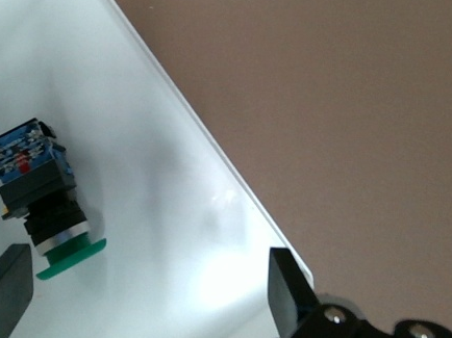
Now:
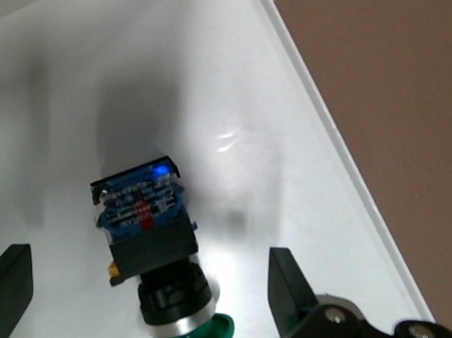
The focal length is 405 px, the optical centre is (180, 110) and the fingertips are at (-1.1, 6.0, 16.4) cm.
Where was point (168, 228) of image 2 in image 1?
[39, 169]
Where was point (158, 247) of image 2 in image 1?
[34, 184]
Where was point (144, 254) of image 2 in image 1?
[23, 191]
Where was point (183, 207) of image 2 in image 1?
[51, 152]
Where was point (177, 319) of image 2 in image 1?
[53, 235]
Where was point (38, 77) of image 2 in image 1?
out of view
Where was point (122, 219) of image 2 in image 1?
[5, 168]
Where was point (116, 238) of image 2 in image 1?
[2, 183]
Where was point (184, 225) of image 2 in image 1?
[51, 165]
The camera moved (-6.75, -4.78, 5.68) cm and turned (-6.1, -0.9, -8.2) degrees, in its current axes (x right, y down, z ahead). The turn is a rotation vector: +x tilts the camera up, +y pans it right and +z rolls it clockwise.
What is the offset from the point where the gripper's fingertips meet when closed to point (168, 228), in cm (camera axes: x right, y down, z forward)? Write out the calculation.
Same point in image 1: (39, 169)
Lens distortion: small
Corrected for the turn = (39, 169) rotated by (6.1, 0.9, 8.2) degrees = (43, 105)
Disparity in x = 43 − 168 = -125 px
Pixels from centre = 43 − 180 = -137 px
Depth = (focal length × move right − pixels from centre × move ahead) ÷ disparity = (405 × (-6.75) − (-137) × 5.68) ÷ (-125) = (-2733.75 − (-778.16)) ÷ (-125) = -1955.59 ÷ (-125) = 15.6 cm
Right of the camera = (x − centre x) × depth ÷ focal length = (168 − 180) × 15.6 ÷ 405 = -0.5 cm
Down from the camera = (y − centre y) × depth ÷ focal length = (228 − 110) × 15.6 ÷ 405 = 4.5 cm
Offset = (right, down, depth) − fingertips = (-0.5, 4.5, 15.6) − (-1.1, 6.0, 16.4) = (0.6, -1.5, -0.8) cm
Between the fingers? maybe
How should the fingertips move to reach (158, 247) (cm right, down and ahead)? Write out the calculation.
Same point in image 1: (34, 184)
Lens distortion: small
Corrected for the turn = (34, 184) rotated by (6.1, 0.9, 8.2) degrees = (37, 119)
Disparity in y = 119 − 247 = -128 px
Pixels from centre = 119 − 110 = 9 px
Depth = (focal length × move down − pixels from centre × move ahead) ÷ disparity = (405 × (-4.78) − 9 × 5.68) ÷ (-128) = (-1935.9 − 51.12) ÷ (-128) = -1987.02 ÷ (-128) = 15.5 cm
Right of the camera = (x − centre x) × depth ÷ focal length = (158 − 180) × 15.5 ÷ 405 = -0.8 cm
Down from the camera = (y − centre y) × depth ÷ focal length = (247 − 110) × 15.5 ÷ 405 = 5.2 cm
Offset = (right, down, depth) − fingertips = (-0.8, 5.2, 15.5) − (-1.1, 6.0, 16.4) = (0.3, -0.8, -0.9) cm
Between the fingers? yes
